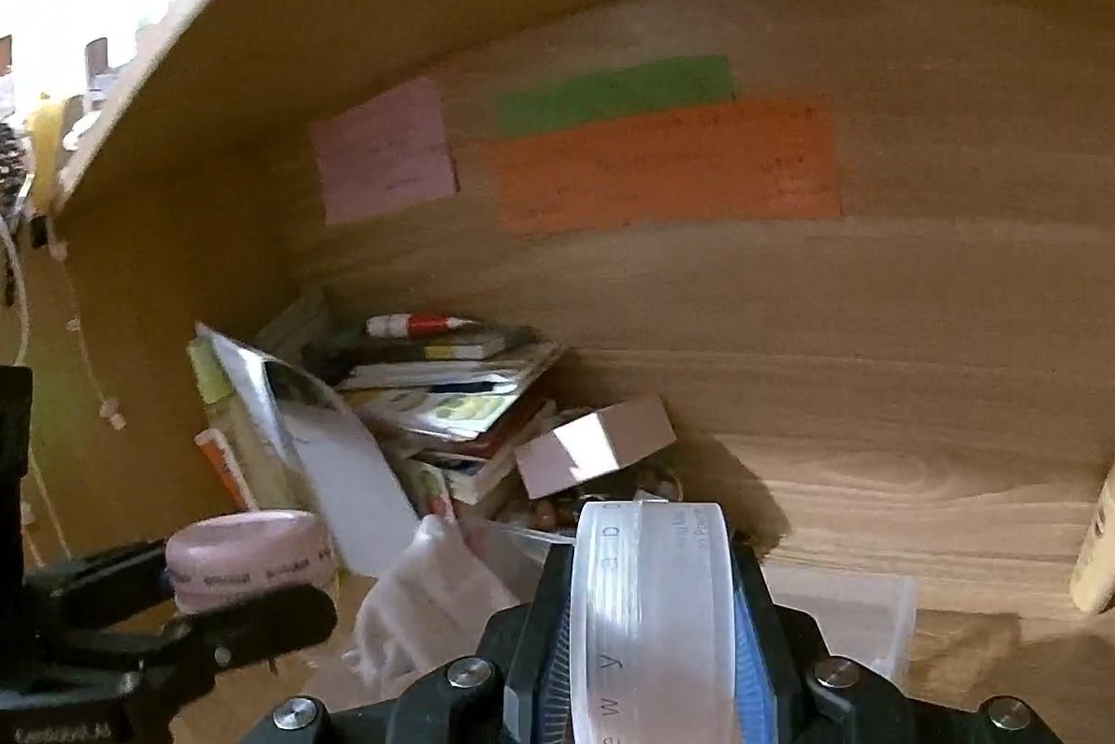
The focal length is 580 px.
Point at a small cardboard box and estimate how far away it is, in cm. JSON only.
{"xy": [599, 444], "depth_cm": 30.4}
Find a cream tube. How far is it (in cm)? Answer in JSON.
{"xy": [1113, 531], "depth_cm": 22.2}
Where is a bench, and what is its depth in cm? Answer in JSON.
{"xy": [1021, 650], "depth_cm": 24.8}
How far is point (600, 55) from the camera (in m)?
0.259
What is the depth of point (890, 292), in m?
0.267
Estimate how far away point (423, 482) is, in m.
0.327
